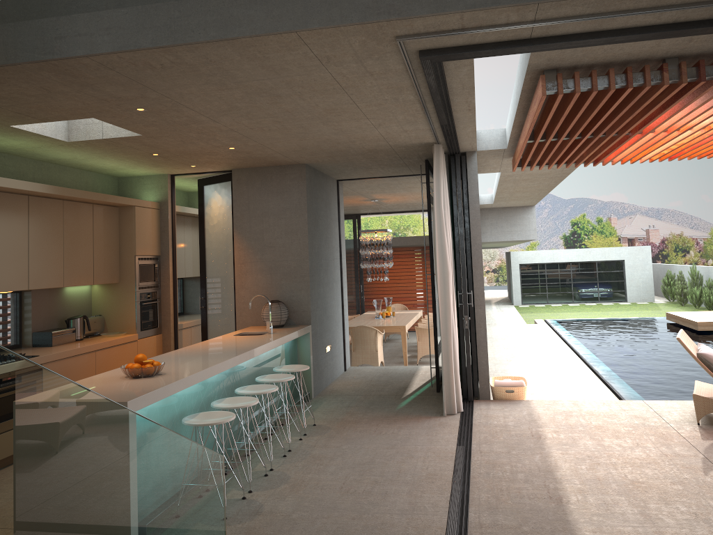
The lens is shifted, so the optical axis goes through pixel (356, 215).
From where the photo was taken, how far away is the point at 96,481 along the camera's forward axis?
4.20 feet

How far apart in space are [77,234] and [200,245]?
2.09 metres

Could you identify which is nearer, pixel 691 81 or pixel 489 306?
pixel 691 81

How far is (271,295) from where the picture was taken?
787cm

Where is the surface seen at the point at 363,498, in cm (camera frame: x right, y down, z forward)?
(5, 201, 438)

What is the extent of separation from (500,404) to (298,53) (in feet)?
16.3

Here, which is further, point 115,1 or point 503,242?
point 503,242

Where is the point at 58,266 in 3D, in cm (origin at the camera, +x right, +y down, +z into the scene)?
(-317, 54, 655)

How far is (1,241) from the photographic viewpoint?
5780 millimetres

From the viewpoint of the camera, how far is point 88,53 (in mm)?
3578

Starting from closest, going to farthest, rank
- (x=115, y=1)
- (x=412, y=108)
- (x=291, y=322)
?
(x=115, y=1)
(x=412, y=108)
(x=291, y=322)

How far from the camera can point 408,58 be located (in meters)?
3.84

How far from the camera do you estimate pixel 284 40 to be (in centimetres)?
349

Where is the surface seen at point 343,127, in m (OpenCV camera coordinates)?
(-0.12, -0.84, 5.82)

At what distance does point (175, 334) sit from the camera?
8187 mm

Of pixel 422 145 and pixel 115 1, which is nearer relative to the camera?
pixel 115 1

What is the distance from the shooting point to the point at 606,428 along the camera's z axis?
5.92 m

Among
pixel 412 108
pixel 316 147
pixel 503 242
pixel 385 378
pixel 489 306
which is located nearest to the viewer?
pixel 412 108

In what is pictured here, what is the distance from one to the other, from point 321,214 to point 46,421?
7.41 metres

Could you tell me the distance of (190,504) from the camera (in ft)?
5.48

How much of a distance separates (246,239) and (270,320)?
139cm

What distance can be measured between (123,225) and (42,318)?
57.1 inches

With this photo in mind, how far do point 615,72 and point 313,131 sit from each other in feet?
9.04
